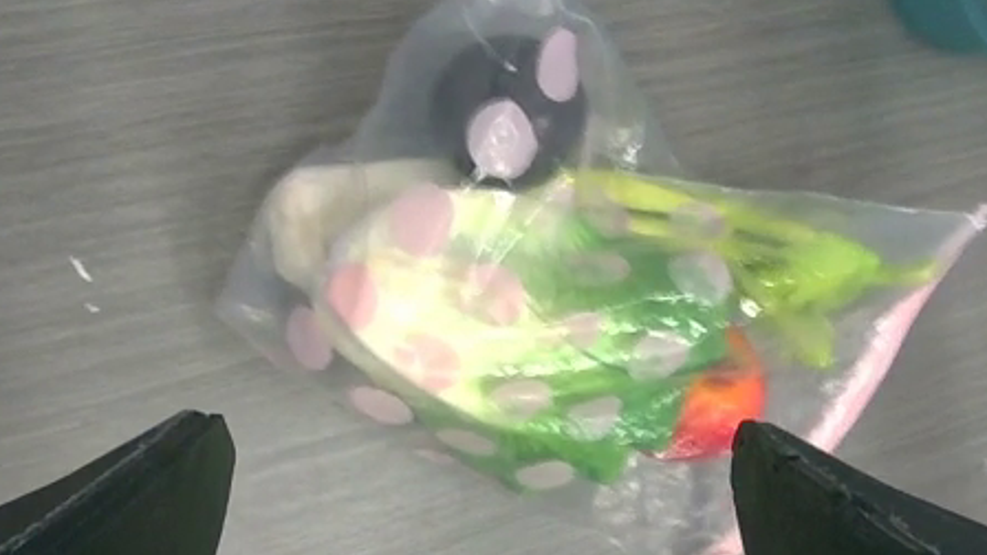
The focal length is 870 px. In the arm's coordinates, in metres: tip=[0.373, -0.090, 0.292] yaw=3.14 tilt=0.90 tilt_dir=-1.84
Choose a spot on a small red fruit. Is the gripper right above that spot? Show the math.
Small red fruit: at (717, 404)
Spot straight below the gripper: (313, 355)
Error right in the image ~ 0.183 m
Error up in the image ~ -0.026 m
Image right, in the arm's axes = (cos(yaw), sin(yaw)) = (cos(3.14), sin(3.14)) = (-1.000, 0.002)
Image up, in the arm's axes = (-sin(yaw), cos(yaw)) = (-0.002, -1.000)
Move = error right * image right + error up * image up = 0.183 * (-1.000, 0.002) + (-0.026) * (-0.002, -1.000) = (-0.183, 0.026) m
Target = tip + move = (0.373, -0.090) + (-0.183, 0.026) = (0.190, -0.064) m
Length of the move = sqrt((-0.183)**2 + 0.026**2) = 0.185 m
Lined up (within 0.02 m)? 0.185 >= 0.02, so no
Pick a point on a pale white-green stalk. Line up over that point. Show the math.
Pale white-green stalk: at (454, 285)
Spot straight below the gripper: (313, 355)
Error right in the image ~ 0.043 m
Error up in the image ~ 0.028 m
Image right, in the arm's axes = (cos(yaw), sin(yaw)) = (cos(3.14), sin(3.14)) = (-1.000, 0.002)
Image up, in the arm's axes = (-sin(yaw), cos(yaw)) = (-0.002, -1.000)
Move = error right * image right + error up * image up = 0.043 * (-1.000, 0.002) + 0.028 * (-0.002, -1.000) = (-0.043, -0.028) m
Target = tip + move = (0.373, -0.090) + (-0.043, -0.028) = (0.330, -0.118) m
Length of the move = sqrt((-0.043)**2 + (-0.028)**2) = 0.051 m
Lined up already (within 0.02 m)? 0.051 >= 0.02, so no
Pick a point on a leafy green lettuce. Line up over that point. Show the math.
Leafy green lettuce: at (606, 349)
Spot straight below the gripper: (313, 355)
Error right in the image ~ 0.106 m
Error up in the image ~ 0.003 m
Image right, in the arm's axes = (cos(yaw), sin(yaw)) = (cos(3.14), sin(3.14)) = (-1.000, 0.002)
Image up, in the arm's axes = (-sin(yaw), cos(yaw)) = (-0.002, -1.000)
Move = error right * image right + error up * image up = 0.106 * (-1.000, 0.002) + 0.003 * (-0.002, -1.000) = (-0.106, -0.003) m
Target = tip + move = (0.373, -0.090) + (-0.106, -0.003) = (0.267, -0.093) m
Length of the move = sqrt((-0.106)**2 + (-0.003)**2) = 0.106 m
Lined up already (within 0.02 m)? 0.106 >= 0.02, so no
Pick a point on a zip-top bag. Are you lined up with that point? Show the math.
Zip-top bag: at (565, 318)
Spot straight below the gripper: (313, 355)
Error right in the image ~ 0.086 m
Error up in the image ~ 0.015 m
Image right, in the arm's axes = (cos(yaw), sin(yaw)) = (cos(3.14), sin(3.14)) = (-1.000, 0.002)
Image up, in the arm's axes = (-sin(yaw), cos(yaw)) = (-0.002, -1.000)
Move = error right * image right + error up * image up = 0.086 * (-1.000, 0.002) + 0.015 * (-0.002, -1.000) = (-0.086, -0.015) m
Target = tip + move = (0.373, -0.090) + (-0.086, -0.015) = (0.287, -0.105) m
Length of the move = sqrt((-0.086)**2 + (-0.015)**2) = 0.087 m
Lined up (within 0.02 m)? 0.087 >= 0.02, so no
